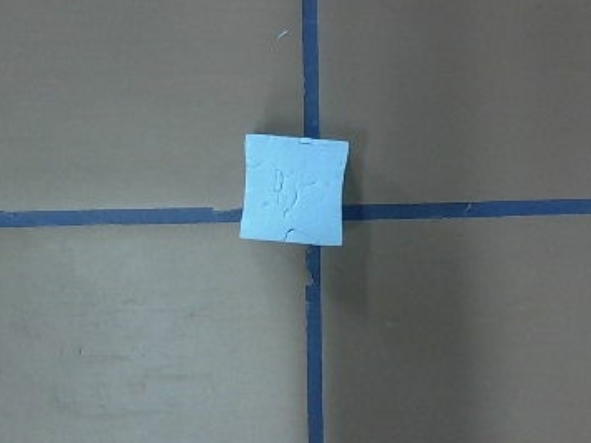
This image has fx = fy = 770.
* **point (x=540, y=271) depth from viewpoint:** 50 centimetres
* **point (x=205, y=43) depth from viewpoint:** 49 centimetres
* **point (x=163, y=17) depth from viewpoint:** 48 centimetres
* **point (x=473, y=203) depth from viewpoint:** 50 centimetres
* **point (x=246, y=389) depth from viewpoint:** 51 centimetres
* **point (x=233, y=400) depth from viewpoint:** 51 centimetres
